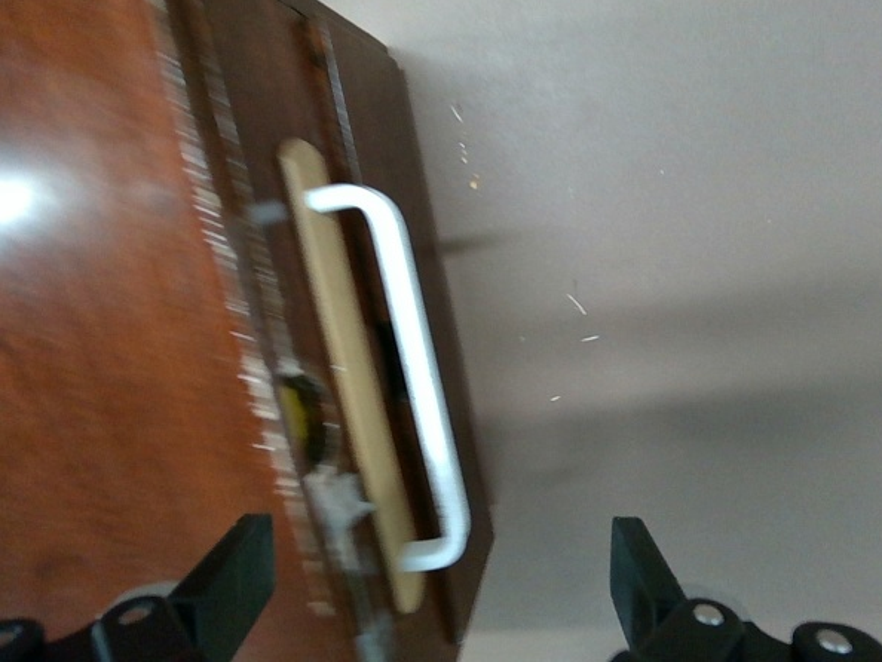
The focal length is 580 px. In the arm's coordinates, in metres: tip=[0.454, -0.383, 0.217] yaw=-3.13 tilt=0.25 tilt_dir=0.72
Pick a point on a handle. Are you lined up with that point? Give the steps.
Handle: pixel (417, 351)
Spot straight below the gripper: (528, 322)
Offset right in the image ≈ -0.026 m
Offset up in the image ≈ 0.032 m, after correcting for the viewing angle (in raw pixels, the point is below the landing spot)
Image right, in the arm's axes = (cos(yaw), sin(yaw)) = (cos(-3.13), sin(-3.13)) = (-1.000, -0.012)
Image up, in the arm's axes = (-sin(yaw), cos(yaw)) = (0.012, -1.000)
Move = offset right × image right + offset up × image up = -0.026 × (-1.000, -0.012) + 0.032 × (0.012, -1.000) = (0.026, -0.032) m
New position = tip + move = (0.454, -0.383) + (0.026, -0.032) = (0.480, -0.415) m
Length of the move = √(0.026² + (-0.032)²) = 0.041 m
Lined up (within 0.02 m)? 0.041 ≥ 0.02, so no
